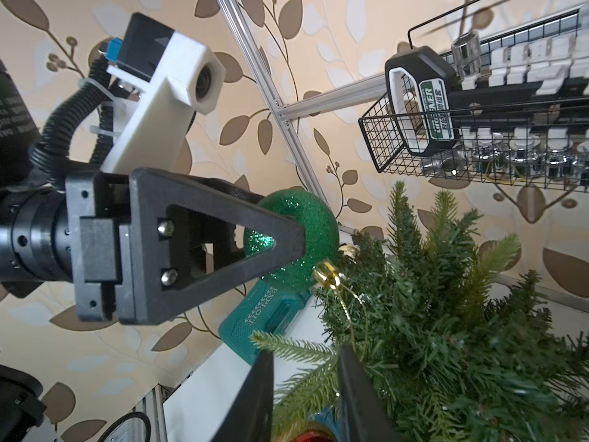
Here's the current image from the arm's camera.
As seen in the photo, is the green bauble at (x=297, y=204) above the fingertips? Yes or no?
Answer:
Yes.
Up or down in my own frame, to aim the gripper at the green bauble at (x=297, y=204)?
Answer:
Up.
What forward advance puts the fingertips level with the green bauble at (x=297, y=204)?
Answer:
0.068m.
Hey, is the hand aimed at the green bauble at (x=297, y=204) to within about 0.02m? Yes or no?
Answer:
No.
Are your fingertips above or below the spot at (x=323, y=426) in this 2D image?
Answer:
Above.
